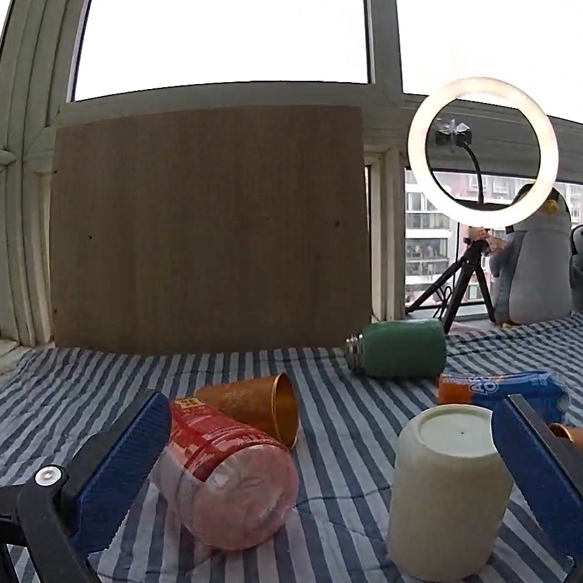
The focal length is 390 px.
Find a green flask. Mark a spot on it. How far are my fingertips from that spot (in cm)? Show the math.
Where the fingertips would meet: pixel (331, 379), depth: about 13.1 cm
Green flask: pixel (398, 349), depth: about 47.0 cm
Ahead = object depth - fingertip depth = 47.0 - 13.1 = 33.9 cm
Right of the fingertips: about 8.2 cm
Down from the fingertips: about 5.4 cm
Distance = sqrt(ahead^2 + right^2 + down^2) = sqrt(33.9^2 + 8.2^2 + 5.4^2) = 35.3 cm
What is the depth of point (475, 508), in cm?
16.4
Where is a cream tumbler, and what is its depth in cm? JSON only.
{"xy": [451, 492], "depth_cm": 16.6}
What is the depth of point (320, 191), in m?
0.61
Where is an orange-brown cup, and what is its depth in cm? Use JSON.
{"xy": [261, 403], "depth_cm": 31.0}
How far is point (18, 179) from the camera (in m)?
0.54
